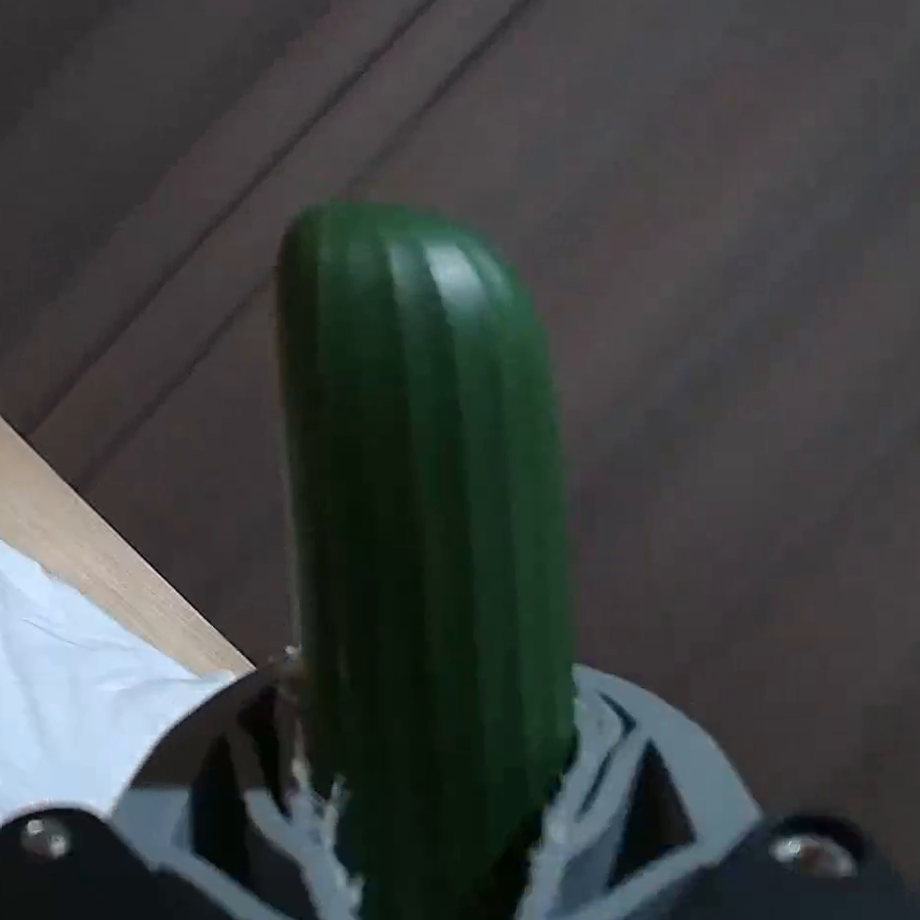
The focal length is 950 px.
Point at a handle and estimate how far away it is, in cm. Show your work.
Pixel: (425, 571)
Edges: (295, 594), (568, 576)
Apparent span = sqrt((568 - 295)**2 + (594 - 576)**2) = 274 px
Real span ~ 2.7 cm
Distance from the camera = focal length * real span / apparent span = 950 * 2.7 / 274 = 9.4 cm
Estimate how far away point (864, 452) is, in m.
1.077
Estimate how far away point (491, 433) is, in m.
0.091
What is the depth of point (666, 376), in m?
1.082
